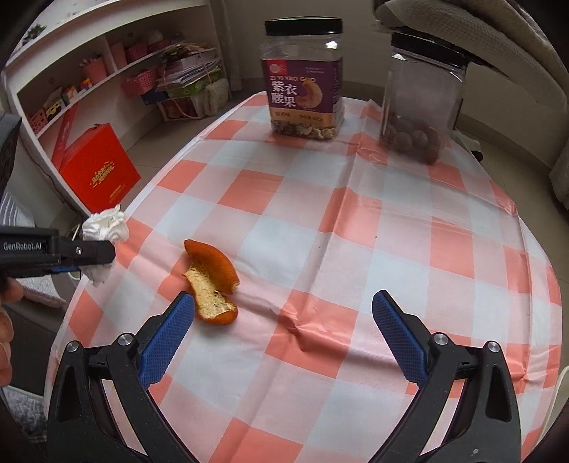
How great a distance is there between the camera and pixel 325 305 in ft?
0.503

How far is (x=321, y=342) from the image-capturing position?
13.8cm

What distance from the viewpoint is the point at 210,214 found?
218 millimetres

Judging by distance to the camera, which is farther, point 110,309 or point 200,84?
point 200,84

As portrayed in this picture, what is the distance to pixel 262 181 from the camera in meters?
0.237

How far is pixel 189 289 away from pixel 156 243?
2.86 inches

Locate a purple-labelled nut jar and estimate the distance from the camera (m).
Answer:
(302, 82), 0.207 m

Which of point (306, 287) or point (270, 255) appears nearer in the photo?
point (306, 287)

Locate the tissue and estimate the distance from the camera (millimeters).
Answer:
(105, 228), 132 millimeters

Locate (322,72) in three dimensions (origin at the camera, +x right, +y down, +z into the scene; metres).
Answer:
(0.040, -0.174, 0.188)

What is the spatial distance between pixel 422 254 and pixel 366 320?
0.080 meters

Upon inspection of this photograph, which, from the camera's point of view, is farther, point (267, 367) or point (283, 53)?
point (283, 53)

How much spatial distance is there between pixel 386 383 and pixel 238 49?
1.367m

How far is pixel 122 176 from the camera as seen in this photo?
65.1 centimetres

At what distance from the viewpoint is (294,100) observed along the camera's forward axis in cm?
23.5

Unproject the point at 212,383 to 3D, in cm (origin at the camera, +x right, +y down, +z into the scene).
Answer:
(-5.3, 11.0, 12.7)

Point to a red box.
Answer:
(96, 167)

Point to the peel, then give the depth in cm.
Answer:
[212,281], 16.7 cm

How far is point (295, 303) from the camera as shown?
0.510 ft

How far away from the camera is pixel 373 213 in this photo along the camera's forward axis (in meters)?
0.195

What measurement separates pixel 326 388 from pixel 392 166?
0.237m
